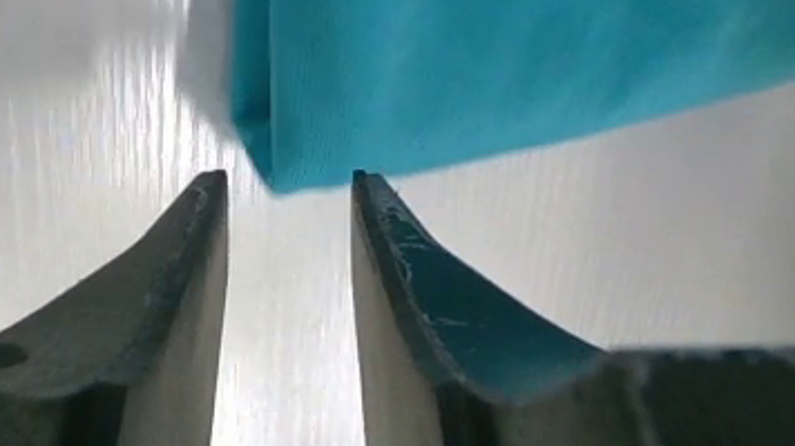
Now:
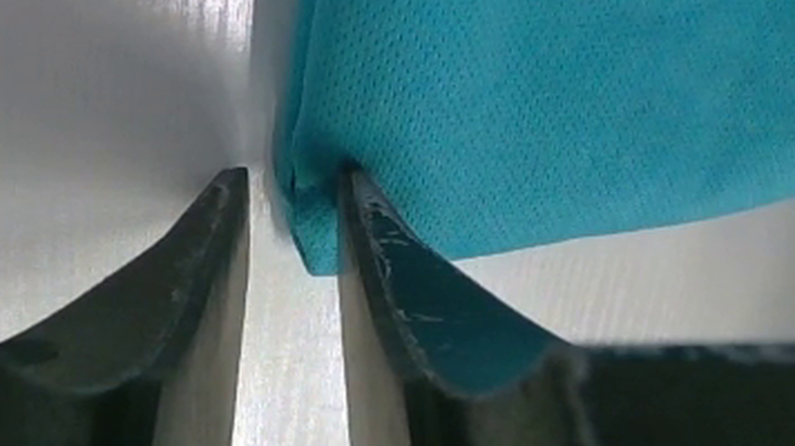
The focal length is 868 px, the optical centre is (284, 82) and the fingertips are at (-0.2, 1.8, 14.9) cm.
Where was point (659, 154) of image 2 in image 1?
[568, 68]
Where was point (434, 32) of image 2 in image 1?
out of view
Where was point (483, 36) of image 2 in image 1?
out of view
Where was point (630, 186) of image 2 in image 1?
[544, 97]
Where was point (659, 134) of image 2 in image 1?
[566, 50]
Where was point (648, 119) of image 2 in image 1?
[555, 37]
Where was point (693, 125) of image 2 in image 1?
[596, 40]
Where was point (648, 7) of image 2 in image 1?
out of view
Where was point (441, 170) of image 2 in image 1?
[377, 95]
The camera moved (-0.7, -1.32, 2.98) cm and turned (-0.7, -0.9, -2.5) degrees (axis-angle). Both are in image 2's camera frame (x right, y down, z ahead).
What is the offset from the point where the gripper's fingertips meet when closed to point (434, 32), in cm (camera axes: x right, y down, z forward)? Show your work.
Same point in image 1: out of view, so can't triangulate
Estimated depth ≈ 14.0 cm
Right of the camera = (x - centre x) * depth / focal length = (434 - 284) * 14.0 / 868 = 2.4 cm
Down from the camera = (y - centre y) * depth / focal length = (32 - 82) * 14.0 / 868 = -0.8 cm
From the fingertips = (right, down, depth) - fingertips = (2.4, -0.8, 14.0) - (-0.2, 1.8, 14.9) = (2.6, -2.6, -0.9) cm
Is that point where the fingertips would close? no
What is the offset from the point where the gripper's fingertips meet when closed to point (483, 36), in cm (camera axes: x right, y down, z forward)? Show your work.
Same point in image 1: out of view, so can't triangulate
Estimated depth ≈ 14.5 cm
Right of the camera = (x - centre x) * depth / focal length = (483 - 284) * 14.5 / 868 = 3.3 cm
Down from the camera = (y - centre y) * depth / focal length = (36 - 82) * 14.5 / 868 = -0.8 cm
From the fingertips = (right, down, depth) - fingertips = (3.3, -0.8, 14.5) - (-0.2, 1.8, 14.9) = (3.5, -2.6, -0.4) cm
Is that point where the fingertips would close? no
